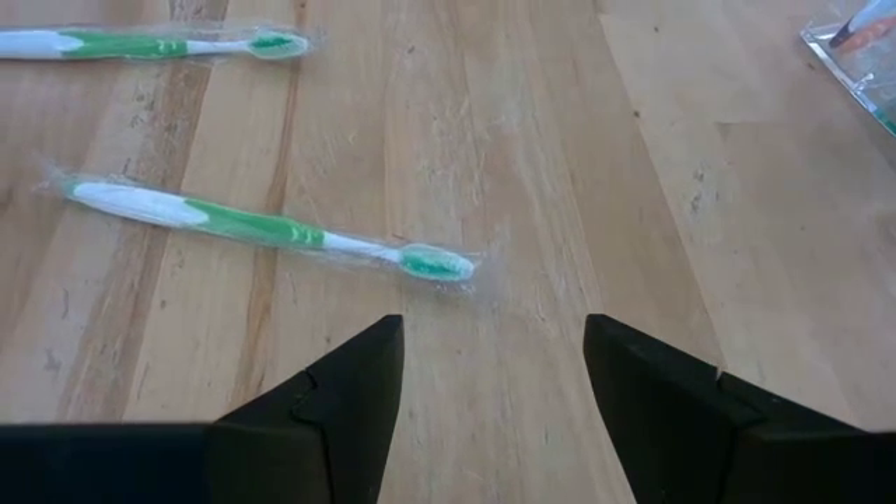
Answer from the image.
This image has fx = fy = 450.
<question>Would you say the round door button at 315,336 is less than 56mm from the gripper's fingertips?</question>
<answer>Can't see any round door button.</answer>
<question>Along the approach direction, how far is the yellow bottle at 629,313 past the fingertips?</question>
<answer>No yellow bottle in this image.</answer>
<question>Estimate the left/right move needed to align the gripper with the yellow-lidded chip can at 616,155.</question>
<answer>Can't see any yellow-lidded chip can.</answer>
